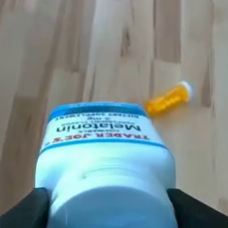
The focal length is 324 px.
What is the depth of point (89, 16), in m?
0.48
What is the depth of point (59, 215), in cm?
8.8
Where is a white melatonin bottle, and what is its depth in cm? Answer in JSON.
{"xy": [105, 188], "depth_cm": 8.6}
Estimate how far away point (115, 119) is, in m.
0.12
